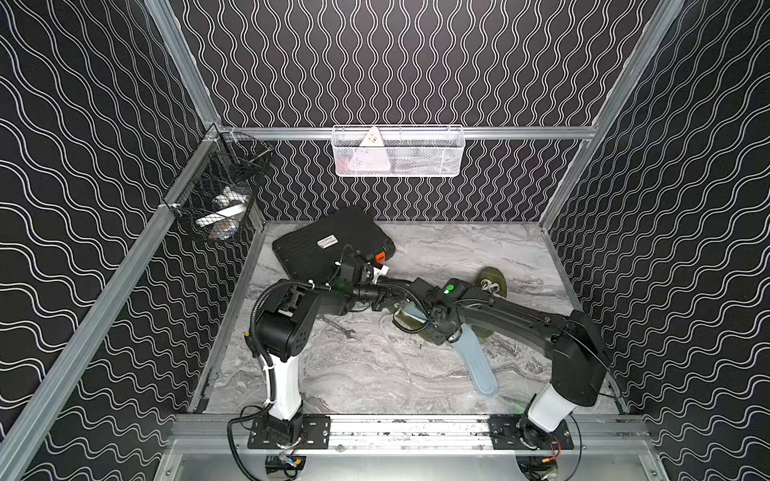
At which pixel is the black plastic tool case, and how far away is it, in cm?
(315, 250), 105.8 cm
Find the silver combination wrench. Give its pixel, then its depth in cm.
(348, 332), 93.1 cm
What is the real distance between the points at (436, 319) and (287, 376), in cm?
31.6
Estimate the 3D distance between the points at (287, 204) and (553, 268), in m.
1.048
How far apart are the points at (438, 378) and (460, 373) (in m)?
0.067
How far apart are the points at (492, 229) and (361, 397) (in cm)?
80.4
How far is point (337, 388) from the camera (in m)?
0.833
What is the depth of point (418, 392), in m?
0.825
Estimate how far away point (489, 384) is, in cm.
83.1
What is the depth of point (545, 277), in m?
1.069
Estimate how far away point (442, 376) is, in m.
0.854
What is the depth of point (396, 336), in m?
0.922
